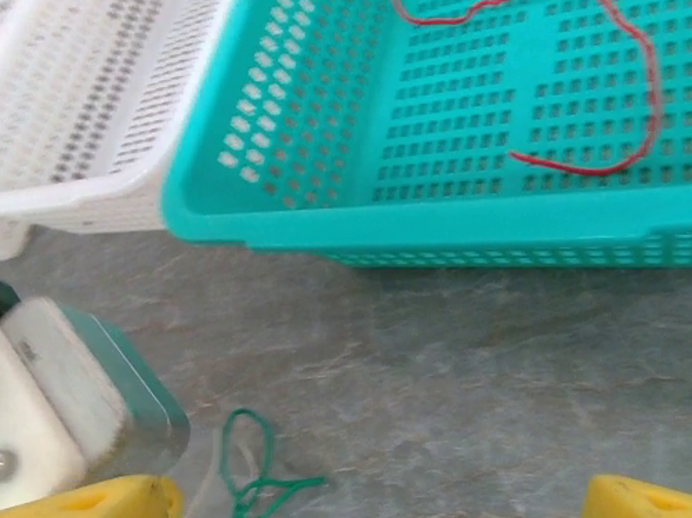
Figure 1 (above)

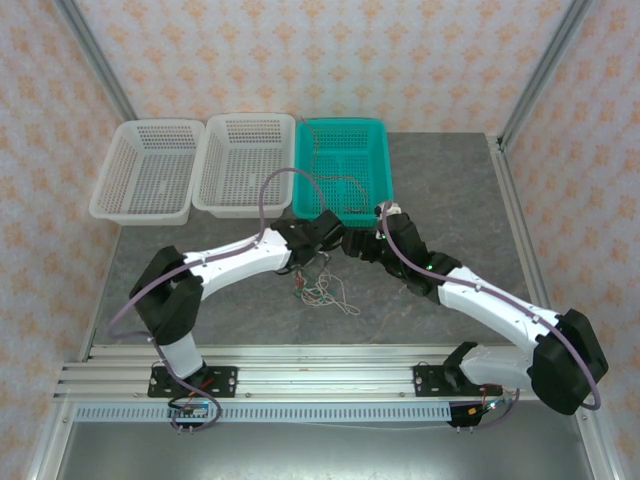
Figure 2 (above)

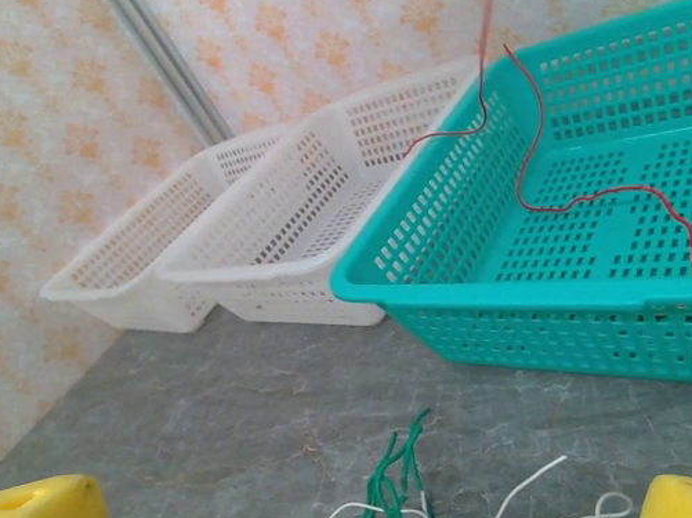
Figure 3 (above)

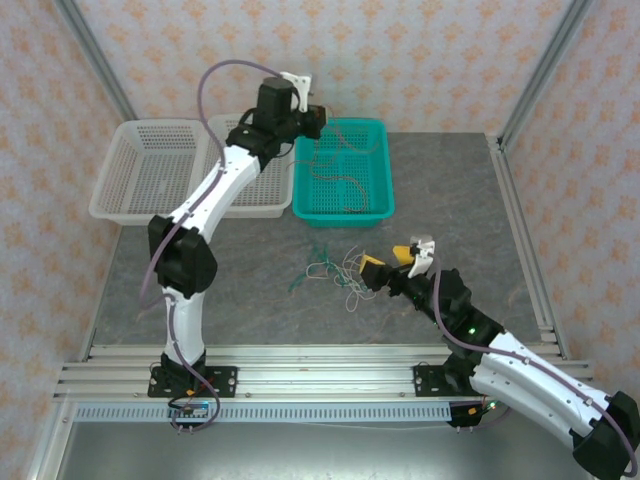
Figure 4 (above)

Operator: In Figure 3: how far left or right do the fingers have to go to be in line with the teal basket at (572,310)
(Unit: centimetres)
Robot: right 9.1 cm
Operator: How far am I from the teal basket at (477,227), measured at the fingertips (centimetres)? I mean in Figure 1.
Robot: 9.6 cm
